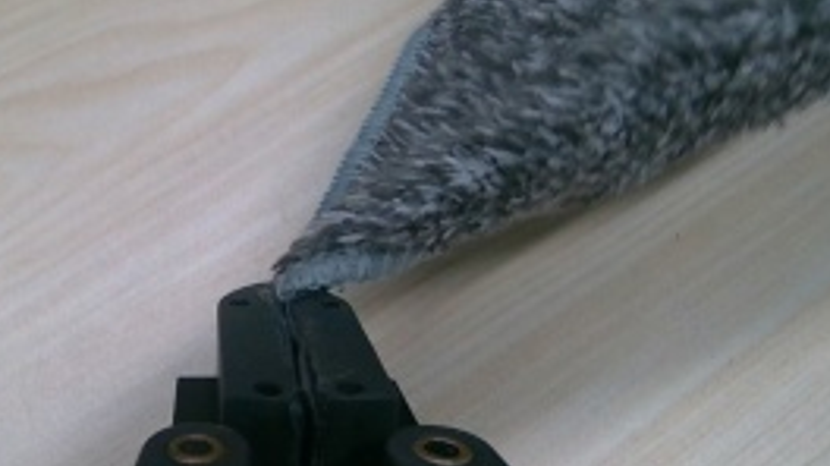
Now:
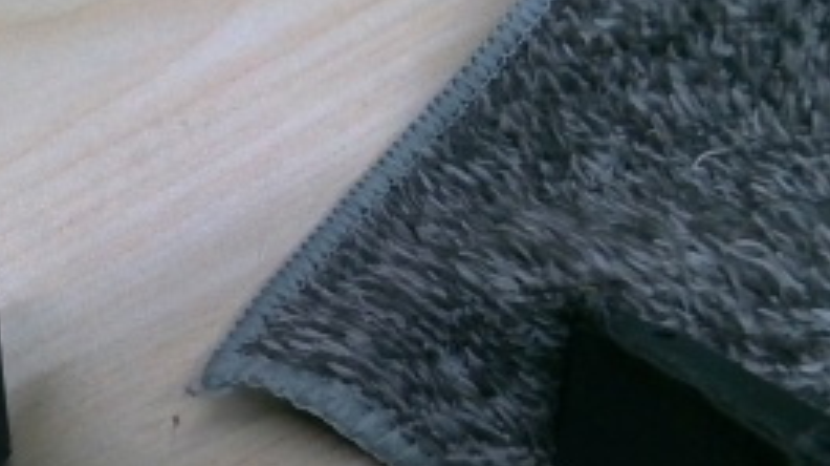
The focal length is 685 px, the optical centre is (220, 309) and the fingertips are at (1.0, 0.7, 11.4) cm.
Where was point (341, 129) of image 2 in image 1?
[326, 131]
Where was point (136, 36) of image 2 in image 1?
[177, 84]
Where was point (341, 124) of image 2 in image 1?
[326, 127]
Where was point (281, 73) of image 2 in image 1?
[280, 100]
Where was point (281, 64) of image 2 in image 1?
[280, 94]
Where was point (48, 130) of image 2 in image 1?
[125, 149]
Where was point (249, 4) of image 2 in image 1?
[253, 58]
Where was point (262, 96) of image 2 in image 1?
[270, 115]
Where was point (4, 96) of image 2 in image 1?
[91, 129]
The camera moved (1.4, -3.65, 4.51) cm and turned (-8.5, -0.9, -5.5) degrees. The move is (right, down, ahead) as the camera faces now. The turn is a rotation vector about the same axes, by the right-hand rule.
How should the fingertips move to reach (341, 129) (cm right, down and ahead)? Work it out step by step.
Same point in image 1: (326, 131)
Lens distortion: small
Without the rotation = (326, 131) rotated by (8.5, 0.9, 5.5) degrees = (365, 29)
Disparity in y = 29 - 129 = -100 px
Pixels from centre = 29 - 309 = -280 px
Depth = (focal length · move down - pixels from centre · move ahead) / disparity = (685 · (-3.65) - (-280) · 4.51) / (-100) = (-2500.25 - (-1262.8)) / (-100) = -1237.45 / (-100) = 12.4 cm
Right of the camera = (x - centre x) · depth / focal length = (341 - 220) · 12.4 / 685 = 2.2 cm
Down from the camera = (y - centre y) · depth / focal length = (129 - 309) · 12.4 / 685 = -3.3 cm
From the fingertips = (right, down, depth) - fingertips = (2.2, -3.3, 12.4) - (1.0, 0.7, 11.4) = (1.2, -4.0, 1.0) cm
Would the fingertips close on that exact spot? no
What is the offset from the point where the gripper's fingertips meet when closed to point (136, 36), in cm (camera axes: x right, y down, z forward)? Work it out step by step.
Same point in image 1: (177, 84)
Lens distortion: small
Without the rotation = (177, 84) rotated by (8.5, 0.9, 5.5) degrees = (214, -38)
Disparity in x = 214 - 136 = 78 px
Pixels from centre = 214 - 220 = -6 px
Depth = (focal length · move right - pixels from centre · move ahead) / disparity = (685 · 1.4 - (-6) · 4.51) / 78 = (959 - (-27.06)) / 78 = 986.06 / 78 = 12.6 cm
Right of the camera = (x - centre x) · depth / focal length = (136 - 220) · 12.6 / 685 = -1.5 cm
Down from the camera = (y - centre y) · depth / focal length = (36 - 309) · 12.6 / 685 = -5.0 cm
From the fingertips = (right, down, depth) - fingertips = (-1.5, -5.0, 12.6) - (1.0, 0.7, 11.4) = (-2.5, -5.7, 1.2) cm
Would the fingertips close on that exact spot? no
